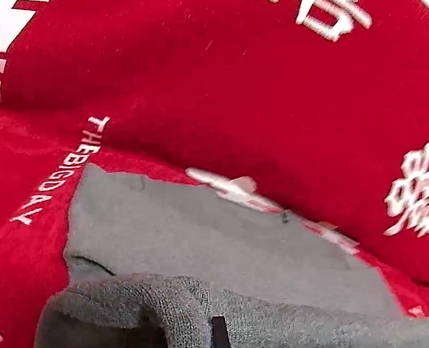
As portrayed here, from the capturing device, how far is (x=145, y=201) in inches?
14.05

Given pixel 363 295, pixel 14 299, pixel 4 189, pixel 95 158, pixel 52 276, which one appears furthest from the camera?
pixel 95 158

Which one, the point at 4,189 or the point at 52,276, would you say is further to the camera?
the point at 4,189

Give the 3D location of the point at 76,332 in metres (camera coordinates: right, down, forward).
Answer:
(-0.053, 0.058, 0.099)

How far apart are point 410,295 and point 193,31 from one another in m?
0.60

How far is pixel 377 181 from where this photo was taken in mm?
499

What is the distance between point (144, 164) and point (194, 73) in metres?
0.16

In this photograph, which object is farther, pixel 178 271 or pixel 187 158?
pixel 187 158

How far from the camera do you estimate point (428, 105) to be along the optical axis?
0.50m

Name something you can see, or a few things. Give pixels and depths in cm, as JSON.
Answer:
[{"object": "gray garment", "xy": [230, 249], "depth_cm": 34.7}, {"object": "red blanket", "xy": [138, 50], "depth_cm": 41.1}]

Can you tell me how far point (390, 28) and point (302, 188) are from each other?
34.4cm

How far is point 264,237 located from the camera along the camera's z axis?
404 millimetres

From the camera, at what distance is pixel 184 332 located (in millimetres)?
91

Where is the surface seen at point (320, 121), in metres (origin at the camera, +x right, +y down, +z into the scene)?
(0.164, -0.088, 0.467)

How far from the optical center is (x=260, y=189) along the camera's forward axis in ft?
1.66

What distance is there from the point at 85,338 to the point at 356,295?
0.38 meters

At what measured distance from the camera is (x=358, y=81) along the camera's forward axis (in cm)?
46.9

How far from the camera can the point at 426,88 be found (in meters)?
0.49
